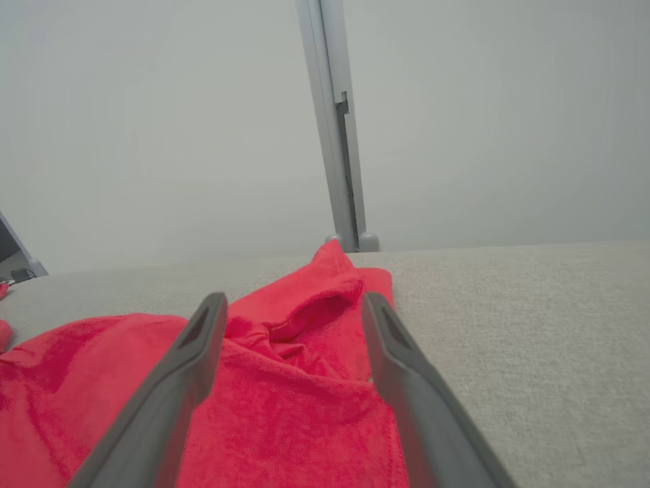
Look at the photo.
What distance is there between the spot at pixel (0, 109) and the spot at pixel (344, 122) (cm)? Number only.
78.5

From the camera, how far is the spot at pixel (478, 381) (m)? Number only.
0.193

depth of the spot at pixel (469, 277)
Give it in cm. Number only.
29.7

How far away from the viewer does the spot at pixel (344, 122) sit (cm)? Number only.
61.4

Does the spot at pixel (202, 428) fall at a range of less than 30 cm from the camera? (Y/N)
Y

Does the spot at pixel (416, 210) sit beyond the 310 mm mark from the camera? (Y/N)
Y

